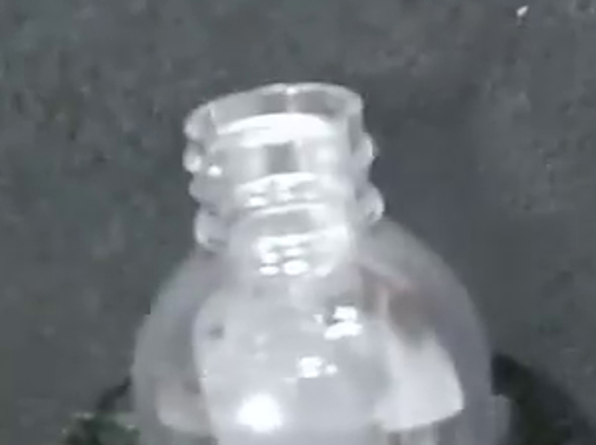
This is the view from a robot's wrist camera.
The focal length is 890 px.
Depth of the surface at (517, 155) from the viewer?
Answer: 12.4 cm
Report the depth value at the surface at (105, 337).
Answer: 13.6 cm
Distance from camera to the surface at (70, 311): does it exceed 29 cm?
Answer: no
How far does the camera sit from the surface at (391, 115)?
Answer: 12.3 cm
